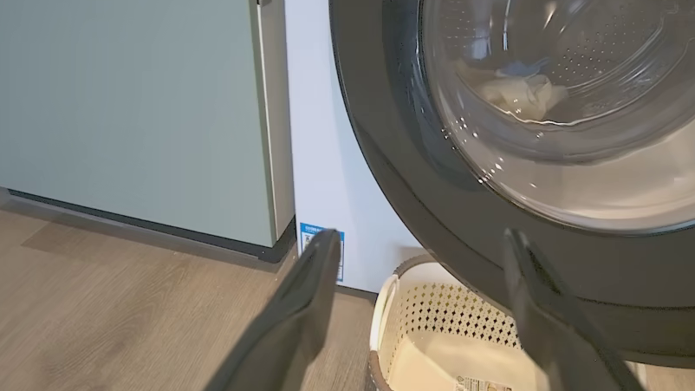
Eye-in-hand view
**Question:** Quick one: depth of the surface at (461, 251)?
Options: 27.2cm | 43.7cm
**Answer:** 43.7cm

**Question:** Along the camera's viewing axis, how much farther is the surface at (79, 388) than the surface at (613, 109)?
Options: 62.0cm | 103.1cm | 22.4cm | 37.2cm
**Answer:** 22.4cm

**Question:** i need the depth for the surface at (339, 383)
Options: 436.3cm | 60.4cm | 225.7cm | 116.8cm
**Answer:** 60.4cm

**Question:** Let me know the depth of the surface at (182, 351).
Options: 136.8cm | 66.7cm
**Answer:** 66.7cm

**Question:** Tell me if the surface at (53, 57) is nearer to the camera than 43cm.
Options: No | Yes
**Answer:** No

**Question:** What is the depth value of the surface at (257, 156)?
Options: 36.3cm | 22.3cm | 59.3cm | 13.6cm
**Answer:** 59.3cm

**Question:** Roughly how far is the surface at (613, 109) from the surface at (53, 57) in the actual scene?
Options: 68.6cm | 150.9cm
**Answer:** 68.6cm

